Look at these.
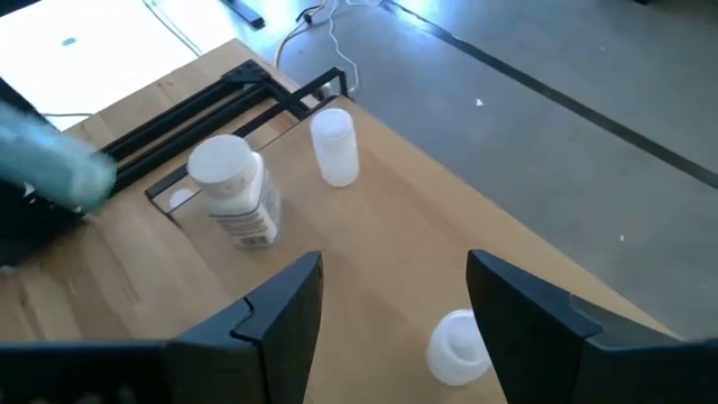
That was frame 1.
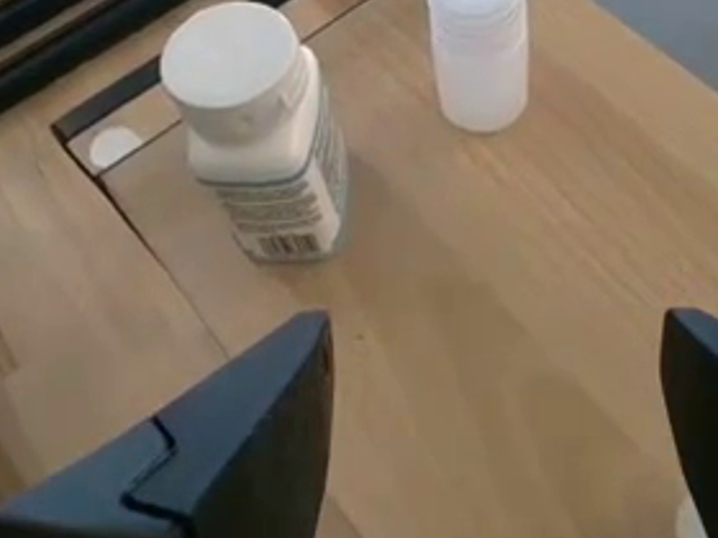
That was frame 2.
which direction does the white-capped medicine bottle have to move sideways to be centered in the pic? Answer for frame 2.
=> right
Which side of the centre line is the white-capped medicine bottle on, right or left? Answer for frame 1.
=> left
